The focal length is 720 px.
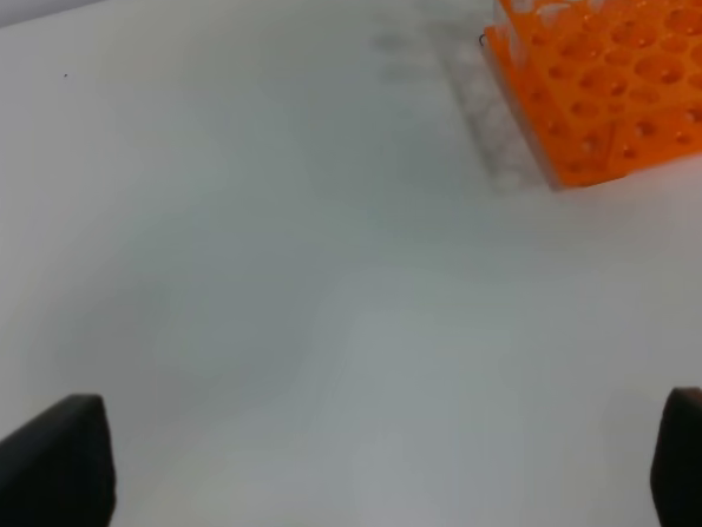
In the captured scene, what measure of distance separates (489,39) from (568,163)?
13.0cm

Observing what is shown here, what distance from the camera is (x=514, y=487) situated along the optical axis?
0.329 metres

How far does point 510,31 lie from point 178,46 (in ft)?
0.868

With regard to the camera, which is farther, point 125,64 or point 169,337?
point 125,64

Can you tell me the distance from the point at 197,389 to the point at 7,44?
394 mm

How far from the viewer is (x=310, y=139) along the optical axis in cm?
49.2

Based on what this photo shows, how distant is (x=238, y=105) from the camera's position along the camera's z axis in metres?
0.524

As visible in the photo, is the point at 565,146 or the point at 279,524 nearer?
the point at 279,524

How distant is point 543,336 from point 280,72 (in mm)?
292

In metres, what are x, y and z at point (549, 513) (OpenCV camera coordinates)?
(0.088, 0.111, 0.320)

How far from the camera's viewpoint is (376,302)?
40.2 centimetres

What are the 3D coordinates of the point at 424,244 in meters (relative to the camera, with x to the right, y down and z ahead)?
(0.043, -0.011, 0.423)

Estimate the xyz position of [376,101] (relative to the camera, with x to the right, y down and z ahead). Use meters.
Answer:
(0.018, -0.115, 0.508)

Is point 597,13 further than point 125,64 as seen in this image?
No

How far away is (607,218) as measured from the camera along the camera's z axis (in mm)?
419

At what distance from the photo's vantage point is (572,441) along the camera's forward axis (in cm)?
33.9

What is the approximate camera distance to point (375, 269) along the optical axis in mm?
416

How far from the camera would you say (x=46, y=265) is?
44.8cm

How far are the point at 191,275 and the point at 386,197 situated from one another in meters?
0.129

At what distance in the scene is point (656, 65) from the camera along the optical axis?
1.419 ft

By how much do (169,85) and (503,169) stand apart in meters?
0.264

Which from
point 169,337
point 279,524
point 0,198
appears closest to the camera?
point 279,524

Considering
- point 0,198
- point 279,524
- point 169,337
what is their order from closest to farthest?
point 279,524 → point 169,337 → point 0,198
